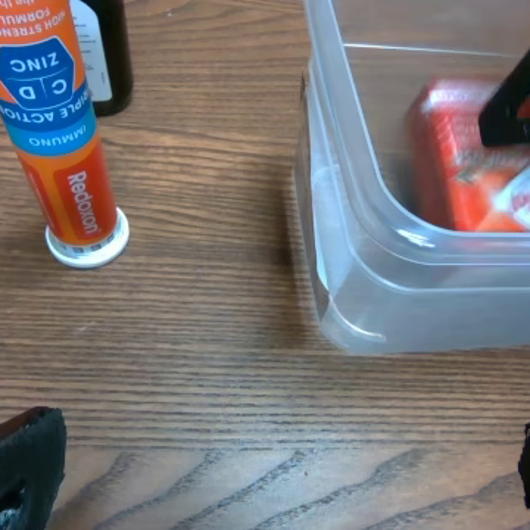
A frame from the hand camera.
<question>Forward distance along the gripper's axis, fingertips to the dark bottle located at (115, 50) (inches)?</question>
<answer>6.8 inches</answer>
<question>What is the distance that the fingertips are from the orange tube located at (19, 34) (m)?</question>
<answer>0.115 metres</answer>
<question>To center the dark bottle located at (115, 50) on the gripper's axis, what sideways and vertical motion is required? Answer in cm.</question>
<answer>left by 8.2 centimetres; up by 6.5 centimetres</answer>
